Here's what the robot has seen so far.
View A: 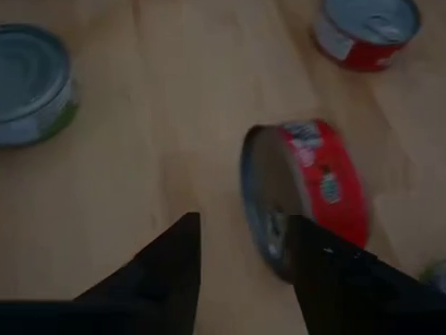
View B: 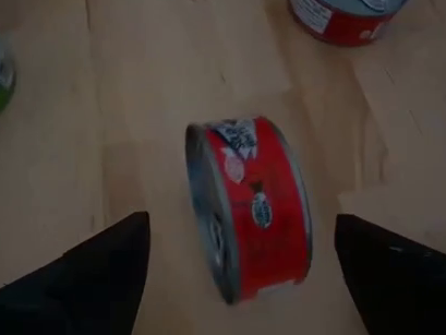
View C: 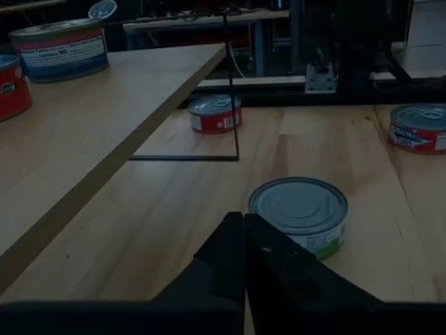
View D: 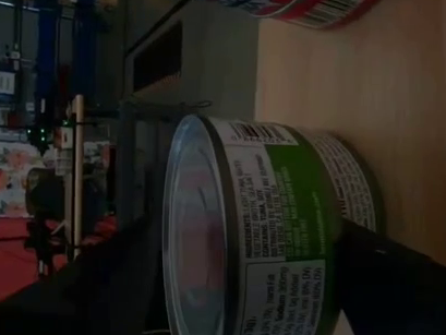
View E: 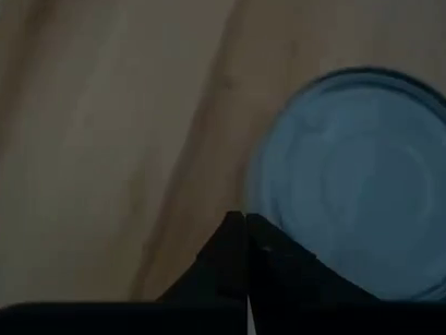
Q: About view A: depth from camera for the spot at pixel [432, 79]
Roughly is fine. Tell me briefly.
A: The spot at pixel [432, 79] sits 12 inches from the camera.
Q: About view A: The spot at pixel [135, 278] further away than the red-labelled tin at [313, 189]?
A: no
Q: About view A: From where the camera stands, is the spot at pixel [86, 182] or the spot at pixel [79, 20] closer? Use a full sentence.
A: Weighing the spot at pixel [86, 182] against the spot at pixel [79, 20] for camera distance, the nearer is the spot at pixel [86, 182].
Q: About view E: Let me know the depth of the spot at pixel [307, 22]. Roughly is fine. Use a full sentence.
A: The picture puts the spot at pixel [307, 22] at a depth of 6 inches.
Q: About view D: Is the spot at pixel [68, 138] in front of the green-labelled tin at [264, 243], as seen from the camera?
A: no
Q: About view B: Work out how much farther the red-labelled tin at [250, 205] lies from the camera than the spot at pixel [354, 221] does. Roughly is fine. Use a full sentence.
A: Measured from the camera, the red-labelled tin at [250, 205] sits behind the spot at pixel [354, 221] by 1 inch.
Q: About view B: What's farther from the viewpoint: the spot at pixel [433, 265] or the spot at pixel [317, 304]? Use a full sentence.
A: For the spot at pixel [433, 265] versus the spot at pixel [317, 304], the deeper object is the spot at pixel [317, 304].
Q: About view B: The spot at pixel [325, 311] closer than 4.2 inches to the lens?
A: no
